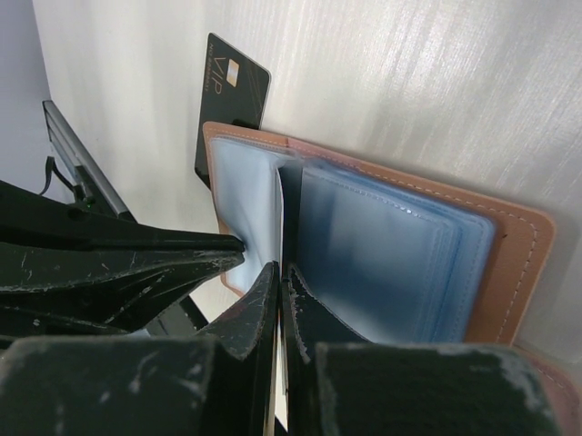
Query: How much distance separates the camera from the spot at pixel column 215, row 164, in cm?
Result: The camera is 18.7 cm from the spot at pixel column 215, row 164.
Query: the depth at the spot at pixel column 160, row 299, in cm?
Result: The spot at pixel column 160, row 299 sits about 19.6 cm away.
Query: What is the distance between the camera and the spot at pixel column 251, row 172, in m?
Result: I'd estimate 0.167 m.
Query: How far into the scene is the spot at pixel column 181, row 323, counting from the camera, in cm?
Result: The spot at pixel column 181, row 323 sits about 32.4 cm away.
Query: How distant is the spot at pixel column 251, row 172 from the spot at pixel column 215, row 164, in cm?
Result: About 3.0 cm, straight-line.
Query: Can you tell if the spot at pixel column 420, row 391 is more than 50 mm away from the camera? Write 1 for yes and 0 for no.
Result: 0
